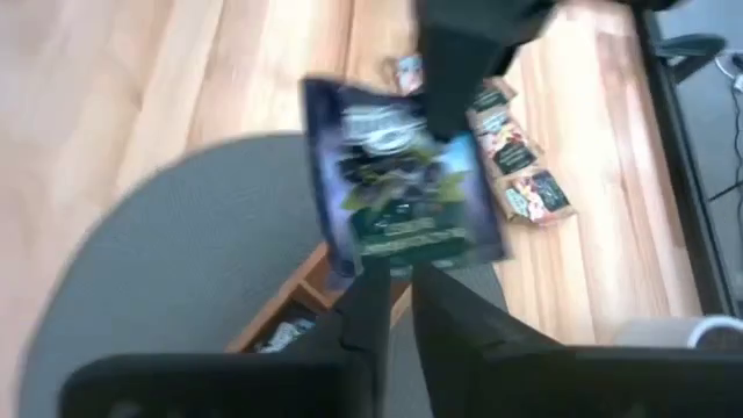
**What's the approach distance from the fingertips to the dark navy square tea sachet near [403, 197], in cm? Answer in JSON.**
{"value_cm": 3.0}

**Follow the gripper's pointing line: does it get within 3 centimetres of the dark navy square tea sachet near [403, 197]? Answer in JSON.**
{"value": true}

